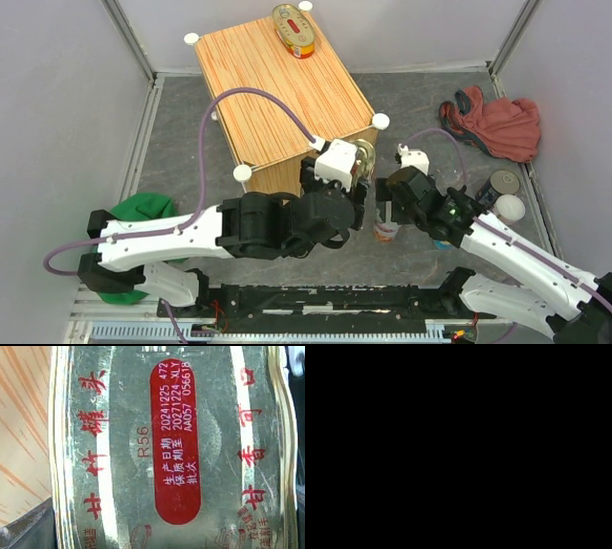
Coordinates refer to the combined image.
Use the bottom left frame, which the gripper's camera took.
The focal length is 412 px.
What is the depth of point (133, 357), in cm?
11.9
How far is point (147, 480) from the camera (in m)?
0.114
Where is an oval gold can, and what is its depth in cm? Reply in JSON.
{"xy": [175, 401], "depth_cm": 11.9}
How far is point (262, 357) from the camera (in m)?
0.124
